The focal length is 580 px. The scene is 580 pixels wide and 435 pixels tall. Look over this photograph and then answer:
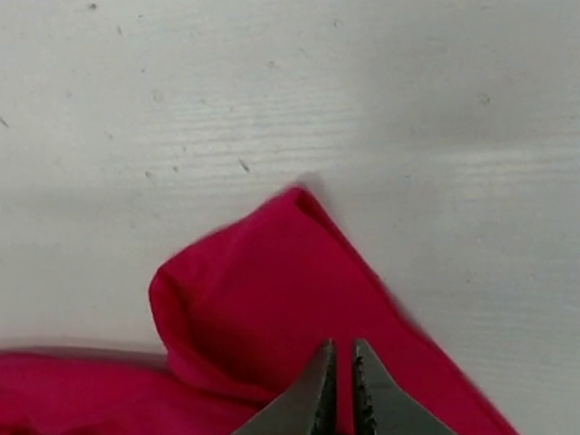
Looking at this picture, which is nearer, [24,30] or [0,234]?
[24,30]

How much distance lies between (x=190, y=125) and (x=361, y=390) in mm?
141

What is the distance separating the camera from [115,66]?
0.717 feet

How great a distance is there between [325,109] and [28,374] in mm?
242

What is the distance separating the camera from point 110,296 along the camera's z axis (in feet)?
0.935

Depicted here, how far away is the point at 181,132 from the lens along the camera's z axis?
0.223 metres

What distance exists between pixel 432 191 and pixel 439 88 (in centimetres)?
3.6

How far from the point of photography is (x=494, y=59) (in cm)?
16.9

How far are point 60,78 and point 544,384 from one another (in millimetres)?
223

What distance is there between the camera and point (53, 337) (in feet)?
1.044

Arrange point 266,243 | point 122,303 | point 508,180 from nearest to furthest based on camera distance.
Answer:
1. point 508,180
2. point 266,243
3. point 122,303

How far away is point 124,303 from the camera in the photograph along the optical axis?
28.4 cm

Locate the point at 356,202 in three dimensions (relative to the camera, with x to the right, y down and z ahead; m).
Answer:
(0.024, -0.005, 0.211)

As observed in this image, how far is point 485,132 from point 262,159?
3.15 inches

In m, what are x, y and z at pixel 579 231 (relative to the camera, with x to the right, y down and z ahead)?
(0.097, 0.004, 0.185)

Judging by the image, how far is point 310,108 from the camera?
19.8 centimetres

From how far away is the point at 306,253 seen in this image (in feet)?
0.748

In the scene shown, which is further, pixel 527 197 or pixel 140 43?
pixel 140 43

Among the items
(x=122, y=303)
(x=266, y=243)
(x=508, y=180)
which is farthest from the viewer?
(x=122, y=303)

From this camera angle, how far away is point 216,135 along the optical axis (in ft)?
0.714

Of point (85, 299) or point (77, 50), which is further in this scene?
point (85, 299)

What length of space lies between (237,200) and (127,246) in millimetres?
65

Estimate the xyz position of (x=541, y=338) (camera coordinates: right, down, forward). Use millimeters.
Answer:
(97, 46, 211)
